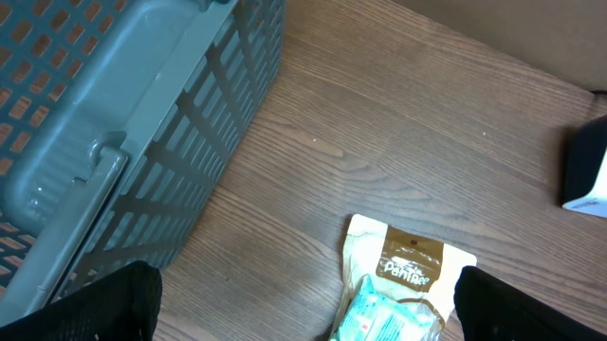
relative to the grey plastic basket at (x=137, y=76), is the beige snack pouch down or up in the photo Answer: down
For the grey plastic basket at (x=137, y=76) to end up at the beige snack pouch, does it shift right or left? Answer: right
Will the fingertips go beyond the grey plastic basket at (x=137, y=76) if the gripper is pushed forward 26 centimetres? True or false? Answer: false
